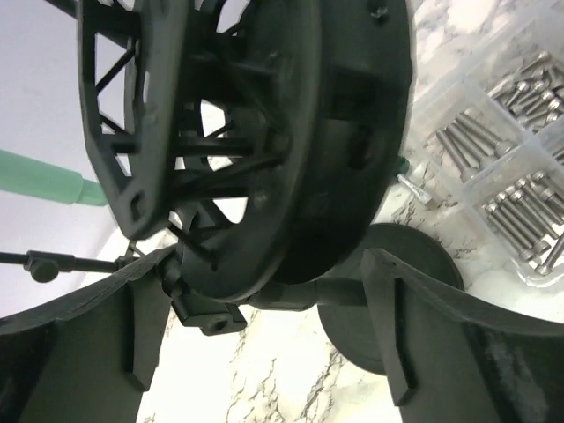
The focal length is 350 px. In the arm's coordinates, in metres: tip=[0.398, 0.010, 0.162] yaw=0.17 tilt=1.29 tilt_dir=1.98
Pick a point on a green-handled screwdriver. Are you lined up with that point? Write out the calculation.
Green-handled screwdriver: pixel (424, 197)
Where the gripper would land if it went straight down: (403, 288)
Error right in the image: about 0.025 m
Error up in the image: about 0.064 m
Image right, in the arm's axes = (cos(yaw), sin(yaw)) = (cos(0.17), sin(0.17)) = (0.986, 0.169)
Image up, in the arm's axes = (-sin(yaw), cos(yaw)) = (-0.169, 0.986)
Move = error right * image right + error up * image up = 0.025 * (0.986, 0.169) + 0.064 * (-0.169, 0.986) = (0.014, 0.067) m
Goal = tip + move = (0.398, 0.010) + (0.014, 0.067) = (0.412, 0.077) m
Length of the move = sqrt(0.014^2 + 0.067^2) = 0.068 m
Lined up (within 0.02 m)? 0.068 >= 0.02, so no
